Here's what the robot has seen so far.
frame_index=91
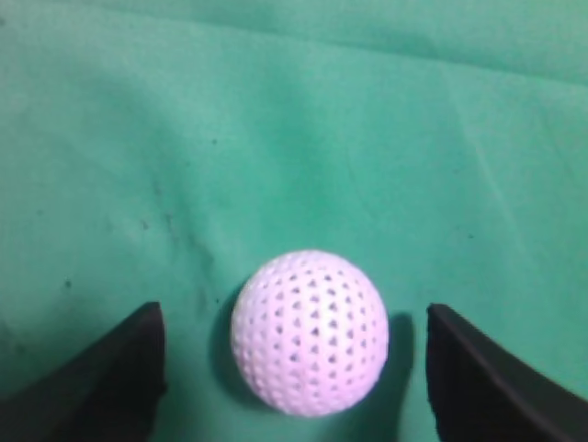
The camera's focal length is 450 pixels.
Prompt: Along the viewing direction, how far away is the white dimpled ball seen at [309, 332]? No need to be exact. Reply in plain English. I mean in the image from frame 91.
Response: Roughly 10 cm.

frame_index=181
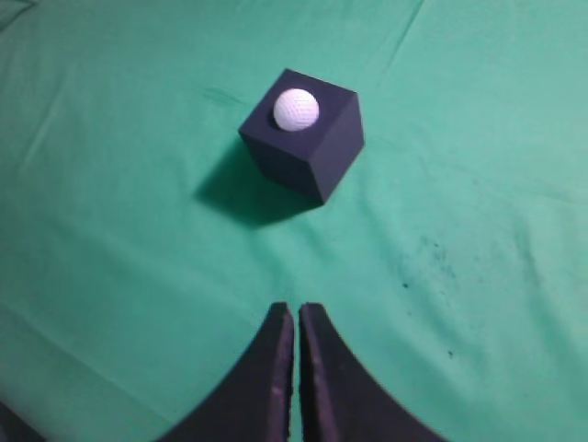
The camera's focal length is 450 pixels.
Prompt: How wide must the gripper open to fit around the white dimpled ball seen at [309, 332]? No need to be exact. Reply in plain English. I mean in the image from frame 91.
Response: It's about 4 cm across.

